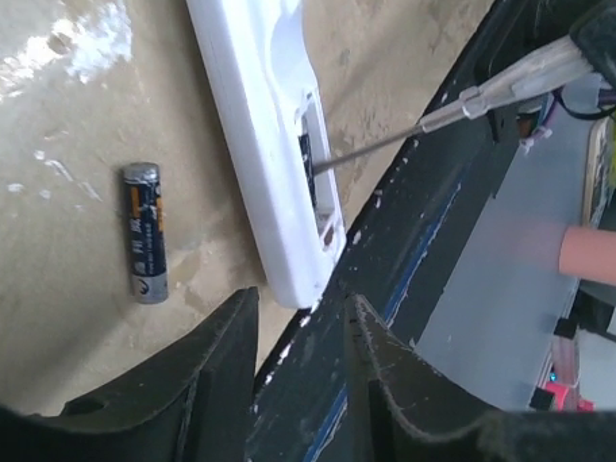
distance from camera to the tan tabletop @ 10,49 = 12 centimetres.
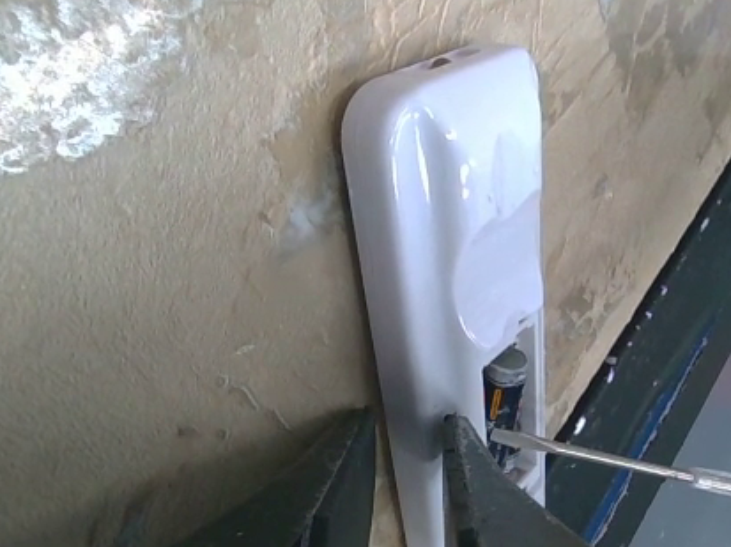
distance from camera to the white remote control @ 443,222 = 12 centimetres.
